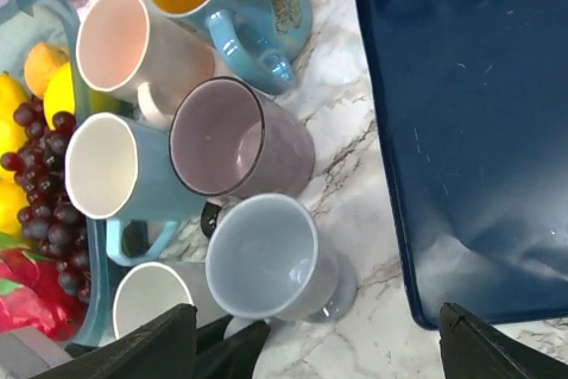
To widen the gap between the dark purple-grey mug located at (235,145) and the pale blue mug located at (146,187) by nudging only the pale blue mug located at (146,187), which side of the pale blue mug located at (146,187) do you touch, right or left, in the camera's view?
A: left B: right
B

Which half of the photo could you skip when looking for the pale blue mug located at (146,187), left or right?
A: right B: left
A

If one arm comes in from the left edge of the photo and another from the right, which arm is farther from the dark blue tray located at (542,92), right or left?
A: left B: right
A

